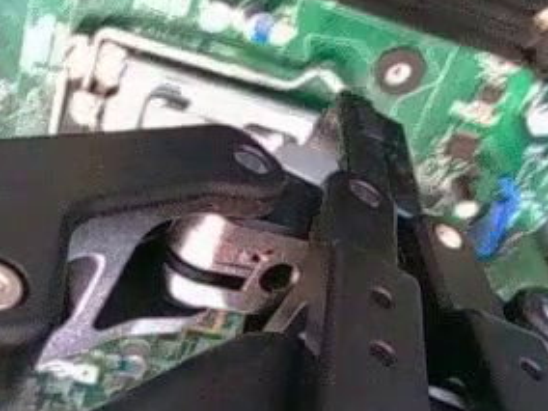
Which is the more distant of pixel (14,228) and pixel (357,80)?
Pixel (357,80).

What depth does the camera see pixel (236,89) at?
Approx. 7.1 inches.

Work out how much farther pixel (340,4) lies from the camera than pixel (292,220) does.
Approx. 2.0 inches.

Quick sanity check: pixel (452,12) more than 10 inches out from the camera? Write 1 for yes and 0 for no.
0

